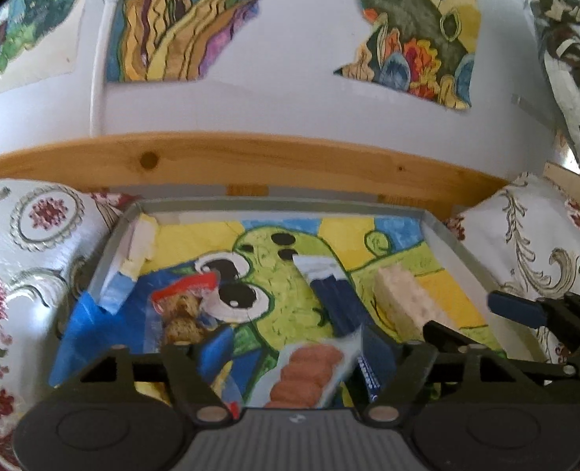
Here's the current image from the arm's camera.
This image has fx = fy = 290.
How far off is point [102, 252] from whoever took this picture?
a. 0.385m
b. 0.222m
b
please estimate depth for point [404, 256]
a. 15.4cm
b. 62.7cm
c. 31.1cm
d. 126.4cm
c
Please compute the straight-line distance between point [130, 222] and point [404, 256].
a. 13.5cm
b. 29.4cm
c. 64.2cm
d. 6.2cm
b
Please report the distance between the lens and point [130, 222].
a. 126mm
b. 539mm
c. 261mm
c
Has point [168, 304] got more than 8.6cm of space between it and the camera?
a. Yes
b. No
a
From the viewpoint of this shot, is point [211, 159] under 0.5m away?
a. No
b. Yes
b
